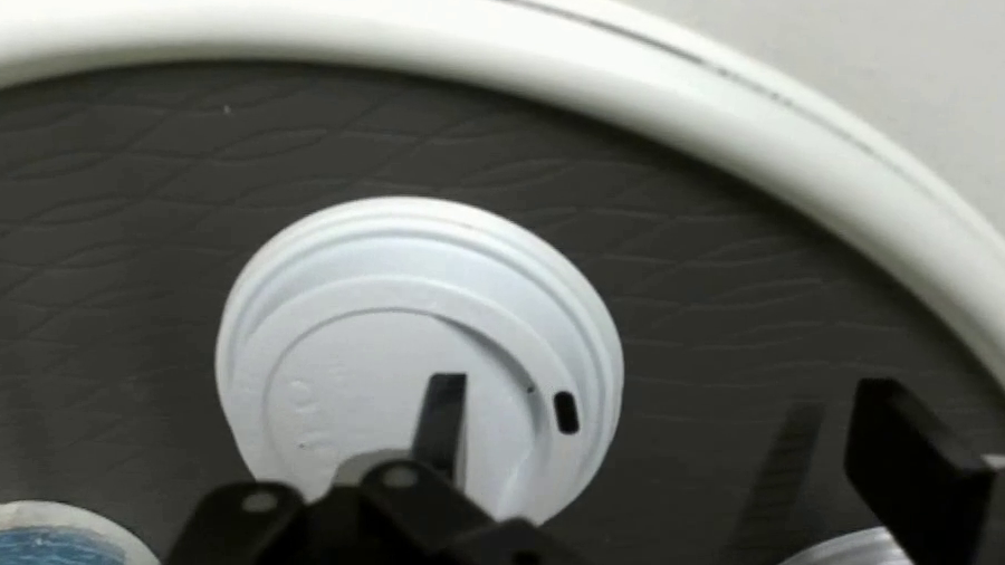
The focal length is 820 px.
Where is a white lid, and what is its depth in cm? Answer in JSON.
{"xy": [386, 293], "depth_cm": 15.8}
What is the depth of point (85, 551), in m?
0.208
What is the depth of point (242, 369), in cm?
16.9
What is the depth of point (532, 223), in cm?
16.8
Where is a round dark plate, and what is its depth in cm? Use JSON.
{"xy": [64, 181], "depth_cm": 17.1}
